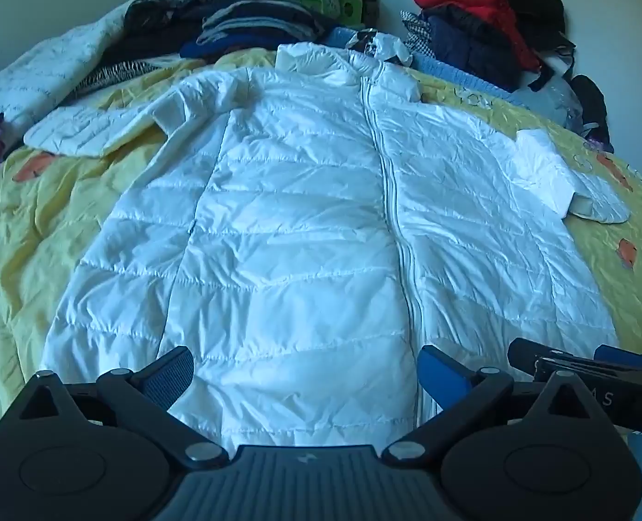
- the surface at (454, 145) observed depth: 435 millimetres
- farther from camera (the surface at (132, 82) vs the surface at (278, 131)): the surface at (132, 82)
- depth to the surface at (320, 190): 325 millimetres
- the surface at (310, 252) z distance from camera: 265 millimetres
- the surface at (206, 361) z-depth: 209 millimetres
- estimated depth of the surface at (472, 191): 378 millimetres
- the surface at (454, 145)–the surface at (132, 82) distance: 593 millimetres
